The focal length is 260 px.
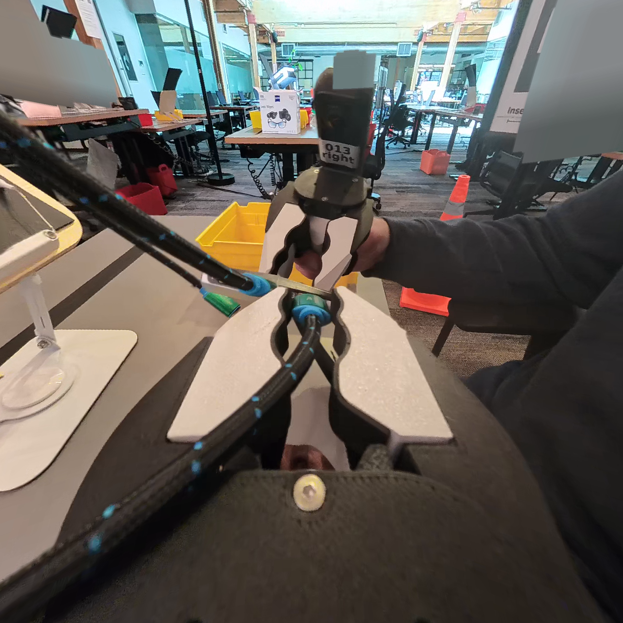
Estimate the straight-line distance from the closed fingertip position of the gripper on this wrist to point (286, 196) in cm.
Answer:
15.4

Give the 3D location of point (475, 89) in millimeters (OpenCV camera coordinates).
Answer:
(2351, -3183, 3746)

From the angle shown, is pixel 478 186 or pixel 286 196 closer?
pixel 286 196

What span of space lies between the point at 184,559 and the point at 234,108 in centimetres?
576.7

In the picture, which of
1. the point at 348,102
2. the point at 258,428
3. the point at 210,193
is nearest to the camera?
the point at 258,428

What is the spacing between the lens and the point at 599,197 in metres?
0.305

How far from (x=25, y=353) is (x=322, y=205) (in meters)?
0.488

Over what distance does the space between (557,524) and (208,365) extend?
0.320 metres

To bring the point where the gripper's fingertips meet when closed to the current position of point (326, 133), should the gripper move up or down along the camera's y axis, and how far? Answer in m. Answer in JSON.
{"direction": "up", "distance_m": 0.144}

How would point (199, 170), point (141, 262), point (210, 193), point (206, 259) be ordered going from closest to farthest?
1. point (206, 259)
2. point (141, 262)
3. point (210, 193)
4. point (199, 170)

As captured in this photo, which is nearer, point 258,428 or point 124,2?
point 258,428

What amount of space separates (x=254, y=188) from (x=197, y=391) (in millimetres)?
3863

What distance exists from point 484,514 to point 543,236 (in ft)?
1.405

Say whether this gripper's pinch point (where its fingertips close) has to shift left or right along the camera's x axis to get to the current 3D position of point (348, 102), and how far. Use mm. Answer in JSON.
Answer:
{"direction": "right", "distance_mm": 27}

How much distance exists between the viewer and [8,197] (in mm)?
311

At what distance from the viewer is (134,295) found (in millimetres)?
511

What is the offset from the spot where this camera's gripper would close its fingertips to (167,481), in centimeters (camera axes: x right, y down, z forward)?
(-2.9, 4.4, -9.1)

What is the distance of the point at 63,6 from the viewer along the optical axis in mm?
4366

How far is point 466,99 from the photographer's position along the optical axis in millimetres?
3836

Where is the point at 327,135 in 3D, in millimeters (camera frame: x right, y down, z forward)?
(14, -155, 229)

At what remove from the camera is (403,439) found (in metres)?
0.062

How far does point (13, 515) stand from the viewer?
0.247 meters

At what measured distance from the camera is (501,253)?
35.4 centimetres

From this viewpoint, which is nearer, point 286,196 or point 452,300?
point 286,196

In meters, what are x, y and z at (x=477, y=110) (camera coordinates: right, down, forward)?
(2.355, -2.851, 3.702)

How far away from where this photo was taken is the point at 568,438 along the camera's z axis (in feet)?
0.745

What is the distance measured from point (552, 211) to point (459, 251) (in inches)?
5.29
